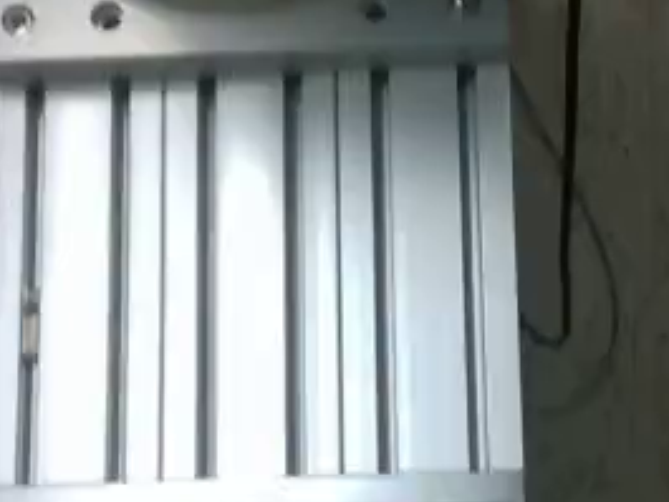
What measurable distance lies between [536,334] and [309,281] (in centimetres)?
78.5

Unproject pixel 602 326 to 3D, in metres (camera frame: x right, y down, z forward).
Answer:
(0.223, 0.063, 1.275)

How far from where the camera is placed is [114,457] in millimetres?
510

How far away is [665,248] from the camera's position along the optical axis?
128.7cm

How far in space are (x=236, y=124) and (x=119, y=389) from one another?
0.099m

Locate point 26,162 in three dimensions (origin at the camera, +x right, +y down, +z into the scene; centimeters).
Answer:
(-10.5, -3.0, 53.7)

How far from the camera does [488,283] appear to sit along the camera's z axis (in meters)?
0.507

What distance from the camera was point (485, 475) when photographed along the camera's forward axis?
487mm

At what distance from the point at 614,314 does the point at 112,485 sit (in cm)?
83.6

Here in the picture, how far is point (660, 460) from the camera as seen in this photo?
1239 millimetres

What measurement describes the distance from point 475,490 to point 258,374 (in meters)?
0.082

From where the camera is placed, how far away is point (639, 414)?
4.103 ft

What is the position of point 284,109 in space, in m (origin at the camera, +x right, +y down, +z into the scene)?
(-0.017, -0.048, 0.532)

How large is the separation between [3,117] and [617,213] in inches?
32.98

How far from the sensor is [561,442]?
1252 millimetres

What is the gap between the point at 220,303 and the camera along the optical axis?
51.8cm

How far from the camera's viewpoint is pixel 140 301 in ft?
1.709

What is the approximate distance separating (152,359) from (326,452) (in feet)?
0.218
